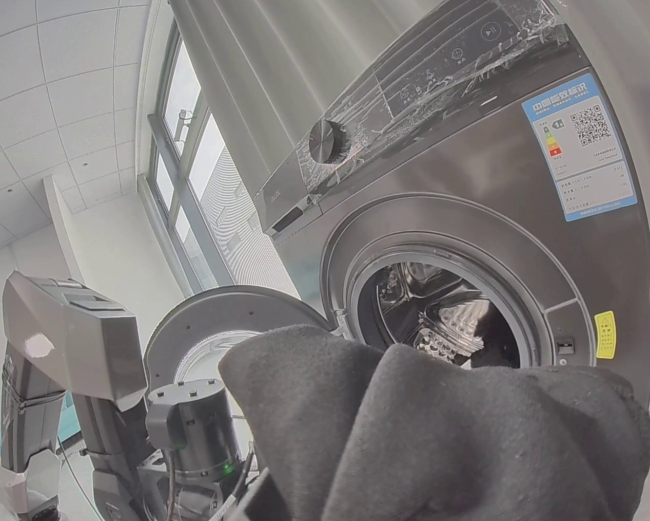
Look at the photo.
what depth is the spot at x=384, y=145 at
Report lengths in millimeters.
About 291 mm
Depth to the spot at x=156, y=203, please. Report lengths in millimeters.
About 3523 mm
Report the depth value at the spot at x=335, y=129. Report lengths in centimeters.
About 32.9 cm
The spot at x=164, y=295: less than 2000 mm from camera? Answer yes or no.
No
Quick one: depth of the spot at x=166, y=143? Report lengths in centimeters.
About 254.3 cm
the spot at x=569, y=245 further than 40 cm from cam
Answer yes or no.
No
